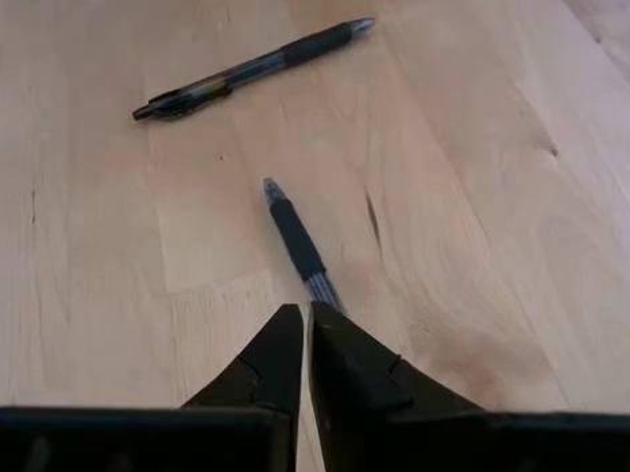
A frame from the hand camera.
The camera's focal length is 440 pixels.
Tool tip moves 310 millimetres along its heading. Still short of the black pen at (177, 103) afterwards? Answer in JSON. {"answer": false}
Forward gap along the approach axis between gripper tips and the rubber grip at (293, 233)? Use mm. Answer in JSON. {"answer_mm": 87}
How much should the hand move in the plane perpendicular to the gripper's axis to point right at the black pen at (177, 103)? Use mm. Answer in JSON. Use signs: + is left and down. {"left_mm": 56, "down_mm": -48}
